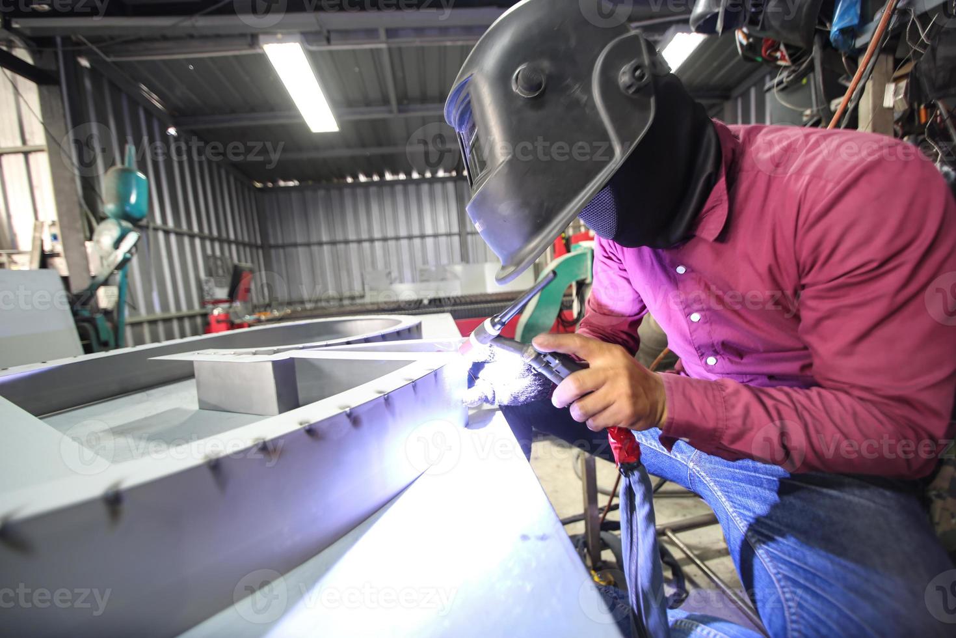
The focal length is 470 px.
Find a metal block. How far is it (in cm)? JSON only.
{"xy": [248, 385], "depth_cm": 65.8}
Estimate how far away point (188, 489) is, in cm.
36.1
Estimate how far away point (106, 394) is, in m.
0.794
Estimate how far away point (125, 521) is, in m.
0.340
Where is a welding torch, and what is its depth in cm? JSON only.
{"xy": [547, 364], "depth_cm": 48.1}
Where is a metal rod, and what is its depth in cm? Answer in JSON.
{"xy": [591, 508], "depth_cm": 91.6}
